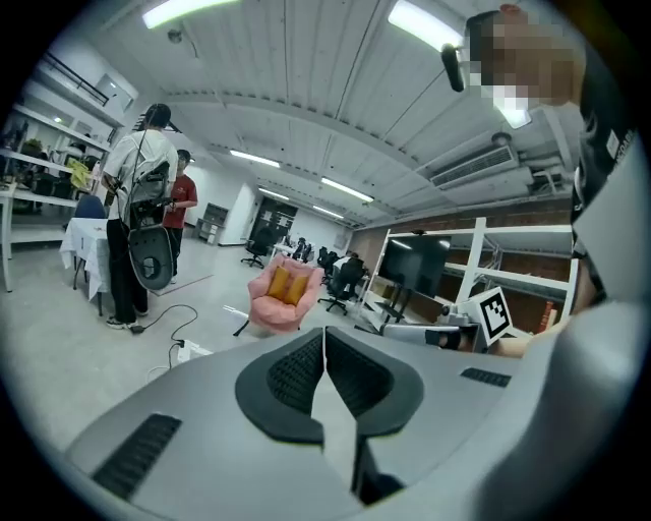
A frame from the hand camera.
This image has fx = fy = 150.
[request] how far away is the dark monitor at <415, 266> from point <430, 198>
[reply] The distance is about 1.96 m.
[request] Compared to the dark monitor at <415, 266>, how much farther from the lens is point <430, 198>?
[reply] About 0.97 m further away.
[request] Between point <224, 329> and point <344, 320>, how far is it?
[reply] I'd say 1.96 m.
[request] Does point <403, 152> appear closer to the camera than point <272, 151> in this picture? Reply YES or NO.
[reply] YES
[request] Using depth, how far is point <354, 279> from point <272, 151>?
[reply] 3.33 m
